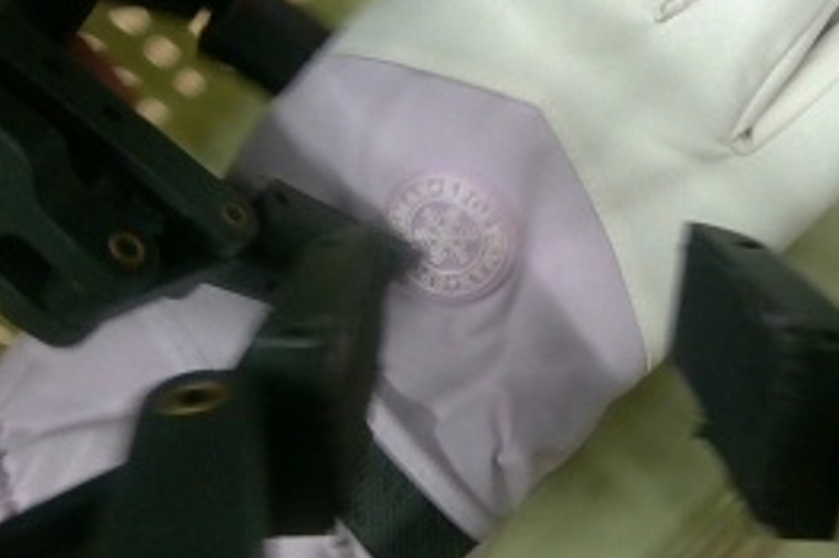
If the photo were rotated 180 degrees, would the round emblem near (445, 215) be to the left or right of the glove near (594, 84)?
[1] left
[2] right
[2] right

Of the two ends of the x-interval covering the glove near (594, 84) and the round emblem near (445, 215), which, right or left, is set by the glove near (594, 84)?
[1] left
[2] right
[2] right

